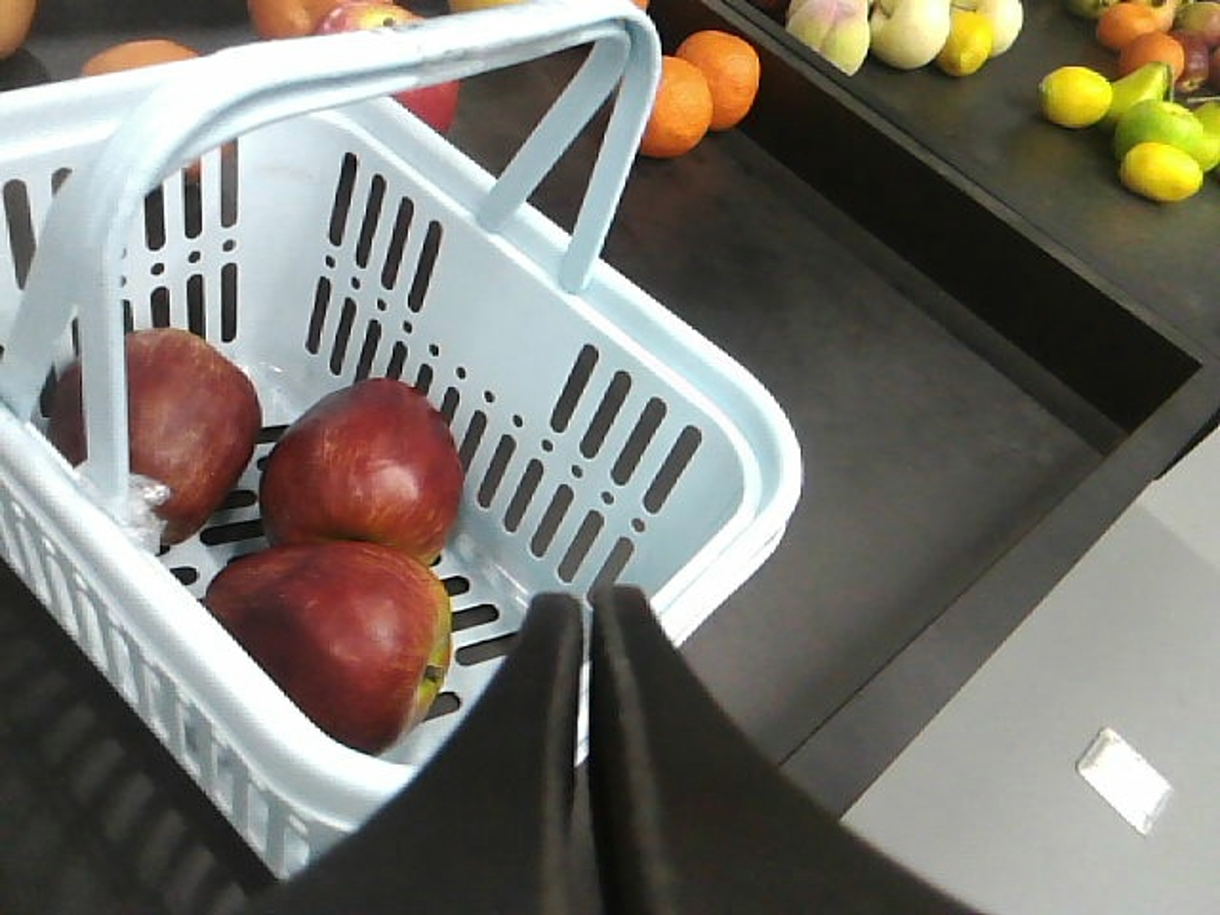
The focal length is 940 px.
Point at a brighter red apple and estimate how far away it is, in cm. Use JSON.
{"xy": [345, 624], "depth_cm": 29.7}
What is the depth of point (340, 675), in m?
0.29
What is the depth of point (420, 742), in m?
0.35
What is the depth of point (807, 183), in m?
0.78
